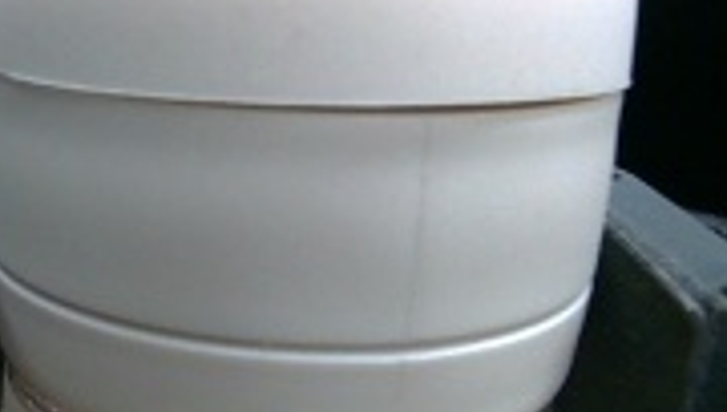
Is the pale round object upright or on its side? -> It looks upright.
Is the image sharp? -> No, it looks soft and somewhat blurry.
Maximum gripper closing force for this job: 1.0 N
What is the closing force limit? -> 1.0 N
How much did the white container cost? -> Can't tell from the photo.
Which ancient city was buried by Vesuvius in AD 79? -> Pompeii
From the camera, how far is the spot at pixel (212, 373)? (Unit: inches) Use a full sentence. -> From the viewpoint of this photo, the spot at pixel (212, 373) is 2.5 in away.
